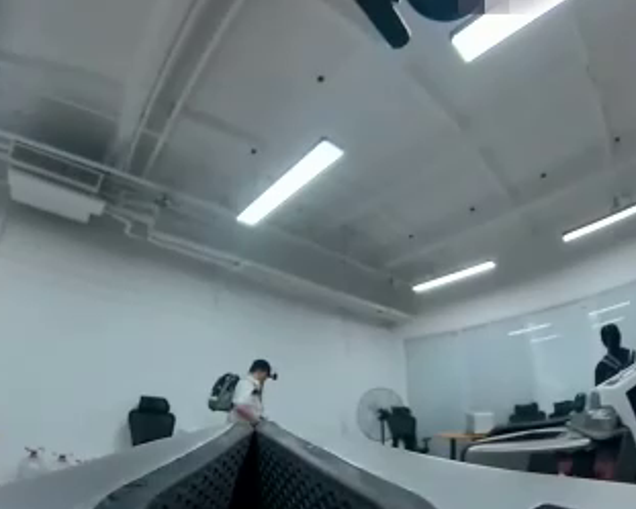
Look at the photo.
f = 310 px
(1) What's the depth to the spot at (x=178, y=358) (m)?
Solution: 3.11 m
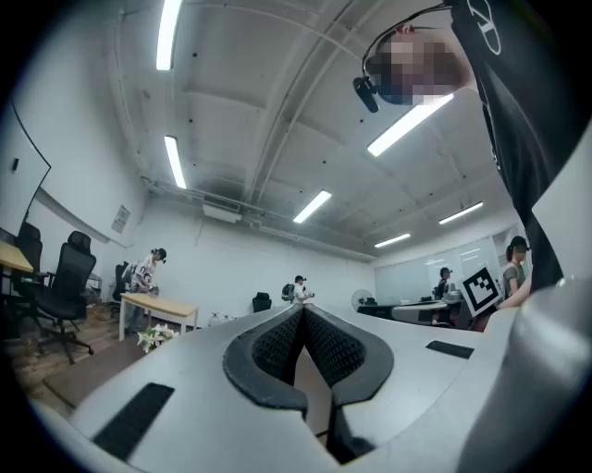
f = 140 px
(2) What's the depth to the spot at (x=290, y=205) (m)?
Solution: 4.16 m
